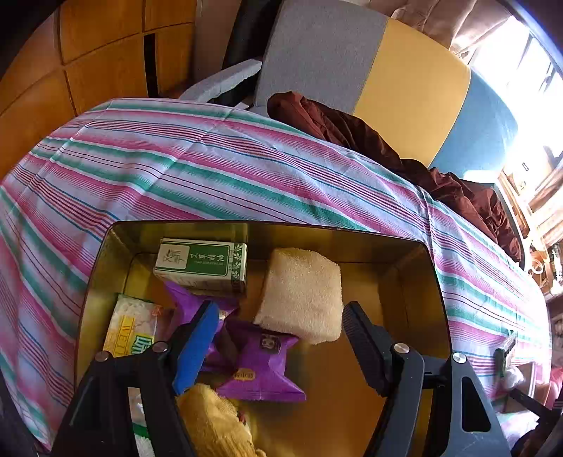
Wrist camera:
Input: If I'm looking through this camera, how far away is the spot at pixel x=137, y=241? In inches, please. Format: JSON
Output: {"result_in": 6.3}
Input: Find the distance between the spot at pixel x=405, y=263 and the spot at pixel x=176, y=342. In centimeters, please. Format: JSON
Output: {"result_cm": 20.7}
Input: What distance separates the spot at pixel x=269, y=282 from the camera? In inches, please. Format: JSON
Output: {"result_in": 5.7}
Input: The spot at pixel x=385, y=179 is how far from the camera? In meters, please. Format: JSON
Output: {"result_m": 0.294}
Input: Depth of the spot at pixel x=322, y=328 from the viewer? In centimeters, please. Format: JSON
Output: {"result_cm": 13.2}
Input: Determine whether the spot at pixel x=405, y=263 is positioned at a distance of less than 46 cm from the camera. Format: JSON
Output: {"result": true}
